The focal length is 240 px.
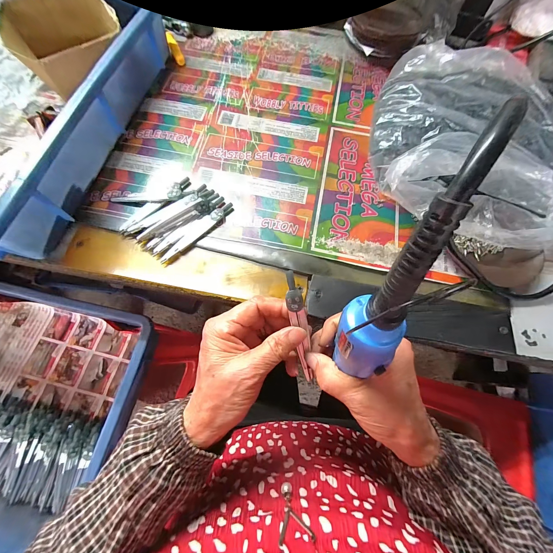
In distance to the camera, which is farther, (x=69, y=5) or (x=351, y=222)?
(x=69, y=5)

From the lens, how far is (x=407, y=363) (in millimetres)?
182

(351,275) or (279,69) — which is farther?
(279,69)

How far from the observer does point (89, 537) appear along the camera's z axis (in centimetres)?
18.6

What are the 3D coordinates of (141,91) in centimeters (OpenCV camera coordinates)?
(-20.1, -27.5, 36.2)

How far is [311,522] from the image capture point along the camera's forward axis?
0.635 feet

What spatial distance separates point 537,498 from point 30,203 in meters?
0.752

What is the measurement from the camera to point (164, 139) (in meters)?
0.355

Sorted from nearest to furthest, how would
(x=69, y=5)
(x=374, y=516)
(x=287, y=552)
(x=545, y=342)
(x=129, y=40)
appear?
(x=287, y=552) < (x=374, y=516) < (x=545, y=342) < (x=129, y=40) < (x=69, y=5)

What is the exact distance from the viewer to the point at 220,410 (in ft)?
0.590

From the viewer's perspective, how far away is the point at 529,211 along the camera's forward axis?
1.014 ft

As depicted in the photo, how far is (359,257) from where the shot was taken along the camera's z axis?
30.0cm

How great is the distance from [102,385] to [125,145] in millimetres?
372

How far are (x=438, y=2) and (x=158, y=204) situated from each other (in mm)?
570

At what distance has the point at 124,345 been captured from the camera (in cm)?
41.3

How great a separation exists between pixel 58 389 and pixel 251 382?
0.397m

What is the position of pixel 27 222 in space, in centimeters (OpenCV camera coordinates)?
(-25.0, -5.4, 24.4)

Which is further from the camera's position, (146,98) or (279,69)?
(279,69)

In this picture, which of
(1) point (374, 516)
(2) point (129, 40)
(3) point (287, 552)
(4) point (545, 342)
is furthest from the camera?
(2) point (129, 40)

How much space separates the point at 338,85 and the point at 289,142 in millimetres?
154

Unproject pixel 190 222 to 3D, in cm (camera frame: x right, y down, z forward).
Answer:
(-10.7, -6.7, 30.3)

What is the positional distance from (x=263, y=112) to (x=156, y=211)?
9.12 inches

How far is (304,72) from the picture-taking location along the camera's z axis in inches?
16.37
